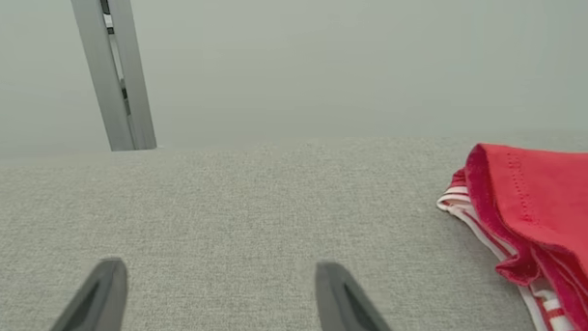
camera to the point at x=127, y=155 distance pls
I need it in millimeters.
Close to 427 mm.
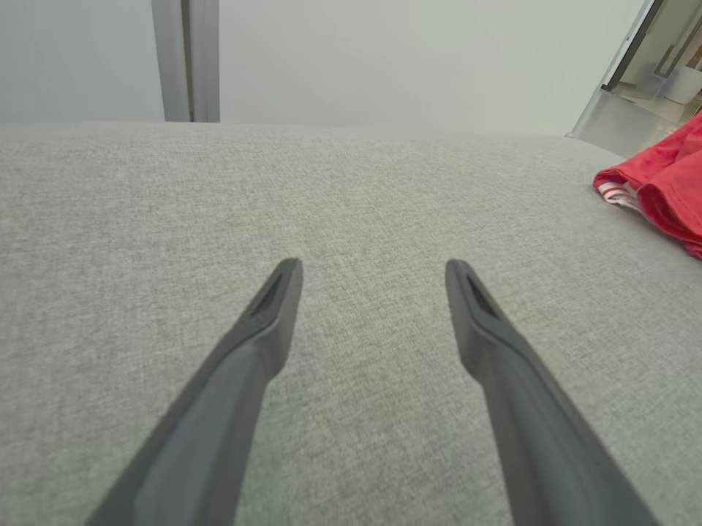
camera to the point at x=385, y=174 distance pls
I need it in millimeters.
Close to 242 mm.
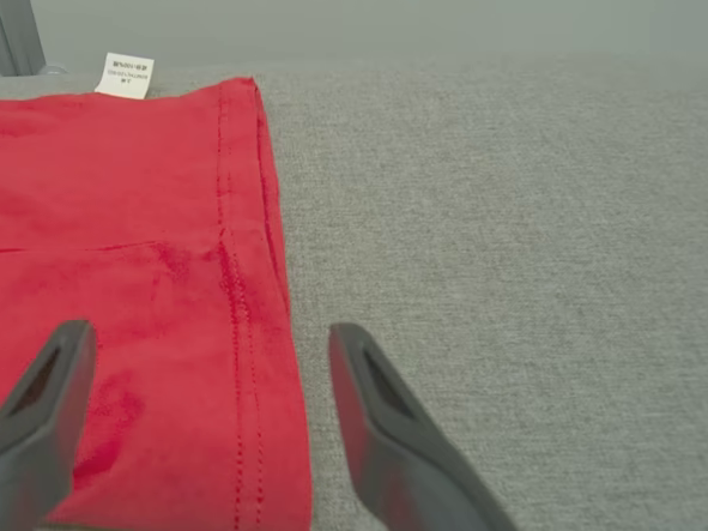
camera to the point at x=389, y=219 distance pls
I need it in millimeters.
Close to 240 mm.
